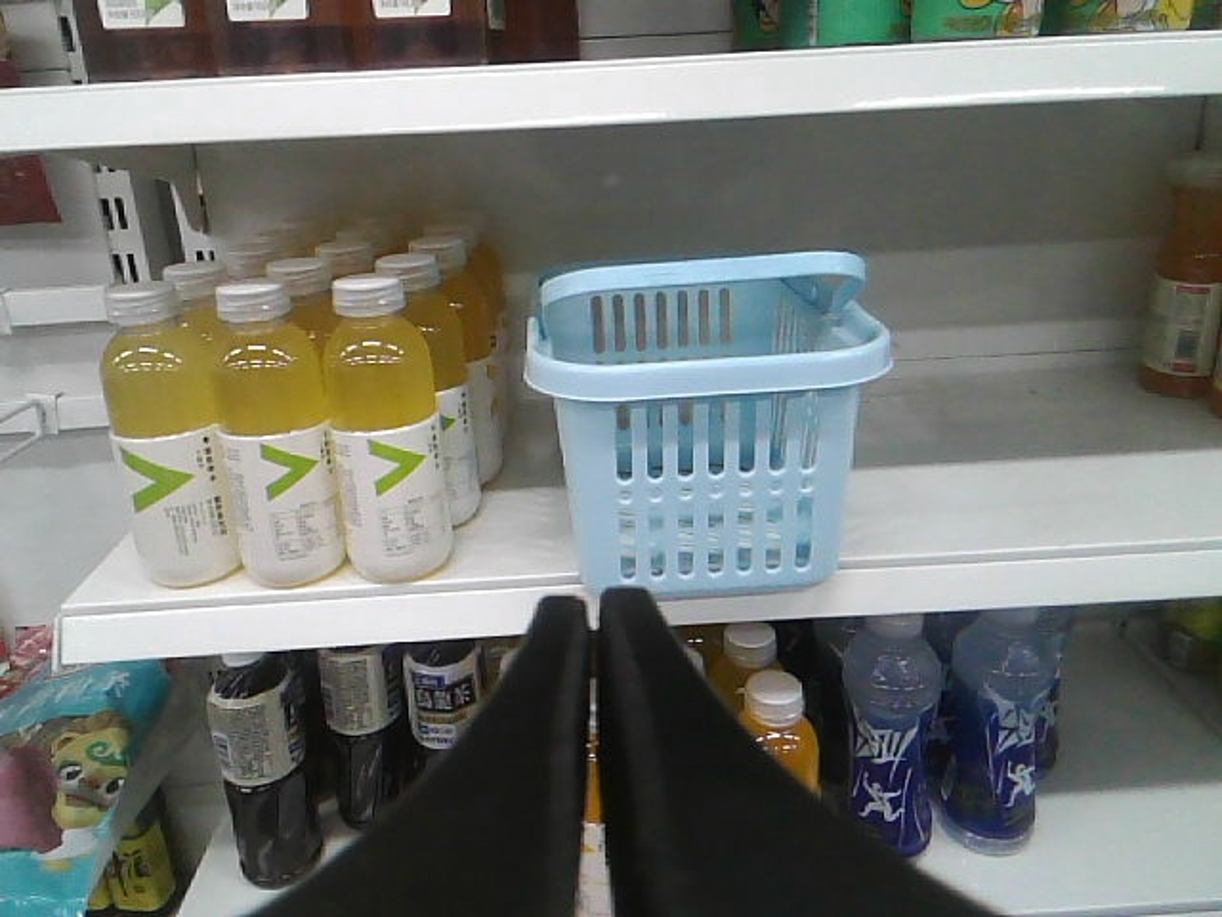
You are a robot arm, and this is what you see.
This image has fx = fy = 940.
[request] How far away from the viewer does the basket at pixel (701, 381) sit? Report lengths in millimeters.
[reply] Roughly 472 mm.
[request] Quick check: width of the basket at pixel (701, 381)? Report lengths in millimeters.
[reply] Looks like 157 mm.
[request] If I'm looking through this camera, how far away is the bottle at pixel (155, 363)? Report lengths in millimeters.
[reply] Estimated at 545 mm.
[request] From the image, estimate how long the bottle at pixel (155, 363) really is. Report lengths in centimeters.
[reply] About 18.5 cm, I think.
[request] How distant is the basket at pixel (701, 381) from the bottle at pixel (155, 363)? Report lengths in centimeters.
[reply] About 31.4 cm.
